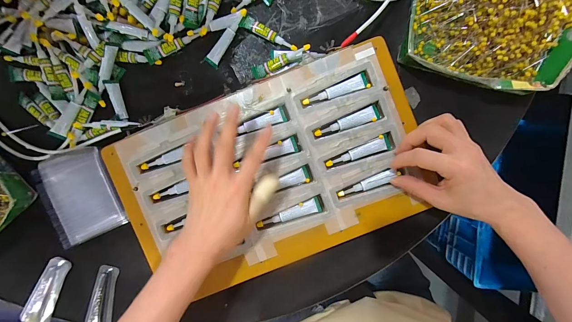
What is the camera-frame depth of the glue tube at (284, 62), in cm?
35.1
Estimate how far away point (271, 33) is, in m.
0.354
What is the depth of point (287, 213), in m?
0.335
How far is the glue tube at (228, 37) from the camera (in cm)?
35.7
